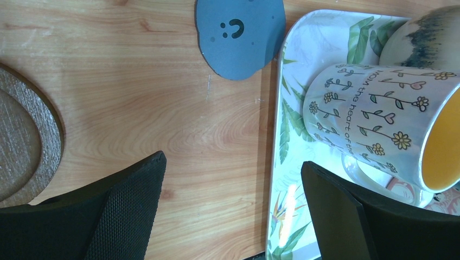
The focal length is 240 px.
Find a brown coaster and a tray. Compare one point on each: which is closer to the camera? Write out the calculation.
Brown coaster: at (31, 127), depth ~ 14.7 cm
Tray: at (320, 44), depth ~ 23.4 cm
Compare the depths: 14.7 < 23.4
Answer: brown coaster
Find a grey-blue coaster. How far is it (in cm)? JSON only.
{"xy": [240, 24], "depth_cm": 19.3}
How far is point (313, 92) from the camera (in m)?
0.228
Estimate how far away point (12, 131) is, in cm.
14.3
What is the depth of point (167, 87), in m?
0.185
